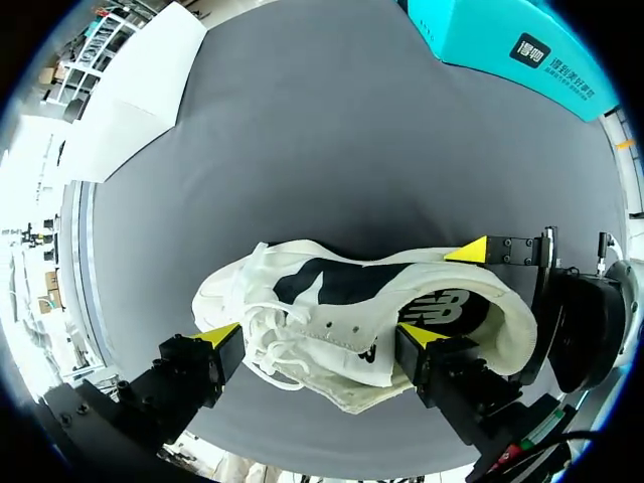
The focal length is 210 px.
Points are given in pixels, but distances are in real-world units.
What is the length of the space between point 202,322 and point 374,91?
0.979ft

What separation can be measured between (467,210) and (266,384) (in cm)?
30.9

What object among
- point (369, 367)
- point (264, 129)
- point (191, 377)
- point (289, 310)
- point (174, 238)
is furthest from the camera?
point (174, 238)

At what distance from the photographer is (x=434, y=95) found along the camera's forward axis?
165 mm

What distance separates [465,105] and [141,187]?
0.50 m

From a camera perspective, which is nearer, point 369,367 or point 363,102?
point 369,367

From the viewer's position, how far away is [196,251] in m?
0.24

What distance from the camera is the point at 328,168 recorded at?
0.20 metres

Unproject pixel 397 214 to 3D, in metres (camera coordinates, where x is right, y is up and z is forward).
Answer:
(0.071, 0.029, 0.185)

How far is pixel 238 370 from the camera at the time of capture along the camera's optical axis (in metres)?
0.24

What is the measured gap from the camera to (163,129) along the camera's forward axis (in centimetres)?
24.1

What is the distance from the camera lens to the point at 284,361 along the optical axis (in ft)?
0.37

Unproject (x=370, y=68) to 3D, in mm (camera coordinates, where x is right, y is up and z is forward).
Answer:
(59, 206, 178)

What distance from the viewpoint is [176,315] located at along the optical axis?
259 millimetres

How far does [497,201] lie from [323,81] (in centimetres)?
23.3

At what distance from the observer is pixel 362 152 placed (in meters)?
0.19

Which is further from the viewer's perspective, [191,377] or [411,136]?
[411,136]

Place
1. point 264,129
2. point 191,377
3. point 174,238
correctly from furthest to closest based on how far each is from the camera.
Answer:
1. point 174,238
2. point 264,129
3. point 191,377

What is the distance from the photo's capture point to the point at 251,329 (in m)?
0.13

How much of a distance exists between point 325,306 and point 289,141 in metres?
0.17

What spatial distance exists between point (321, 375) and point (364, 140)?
0.657ft

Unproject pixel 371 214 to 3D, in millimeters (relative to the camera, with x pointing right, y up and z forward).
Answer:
(47, 29, 190)

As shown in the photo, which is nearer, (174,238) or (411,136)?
(411,136)
